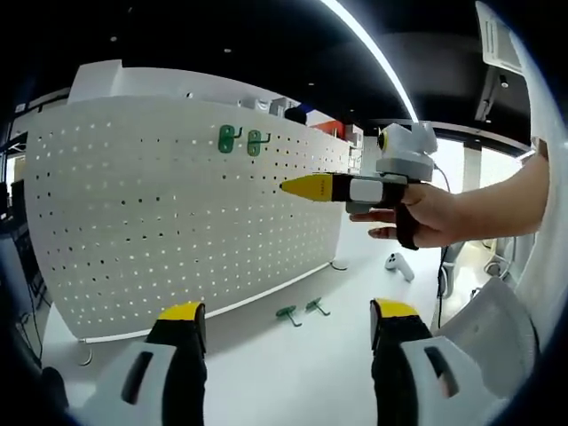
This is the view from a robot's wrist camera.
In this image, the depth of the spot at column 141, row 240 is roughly 20 cm.
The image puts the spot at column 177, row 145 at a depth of 21 cm.
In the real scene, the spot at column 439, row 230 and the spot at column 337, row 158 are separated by 35 cm, point to point.
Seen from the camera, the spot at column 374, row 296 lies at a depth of 40 cm.
